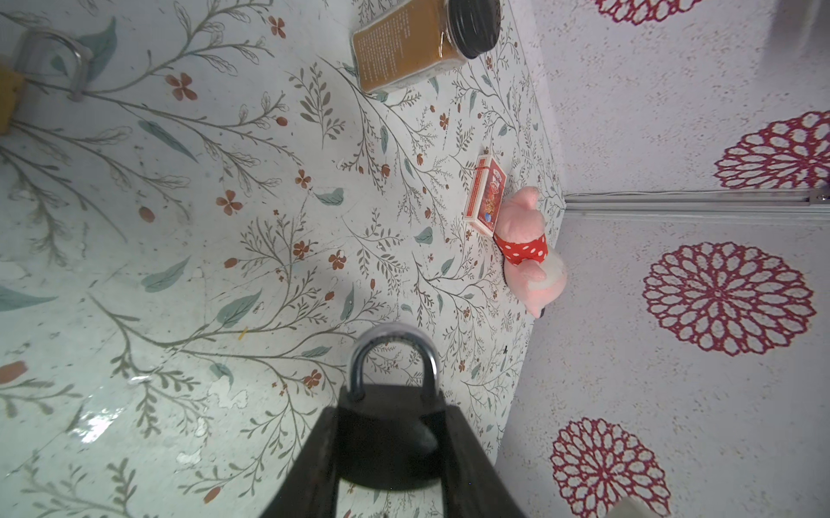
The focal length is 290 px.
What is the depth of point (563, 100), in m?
0.555
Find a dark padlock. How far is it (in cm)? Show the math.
Pixel: (390, 418)
Endpoints: (338, 404), (445, 407)
Span in pixels = sqrt((445 - 338)^2 + (407 - 404)^2) = 107 px
Physical span: about 3.1 cm
Depth = focal length * physical span / span in pixels = 290 * 3.1 / 107 = 8.4 cm
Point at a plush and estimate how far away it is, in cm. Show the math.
Pixel: (534, 266)
Endpoints: (509, 198), (546, 304)
Span in pixels = sqrt((546 - 509)^2 + (304 - 198)^2) = 112 px
Physical span: about 17.1 cm
Depth = focal length * physical span / span in pixels = 290 * 17.1 / 112 = 44.3 cm
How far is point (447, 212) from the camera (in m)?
0.358
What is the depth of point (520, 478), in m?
0.585
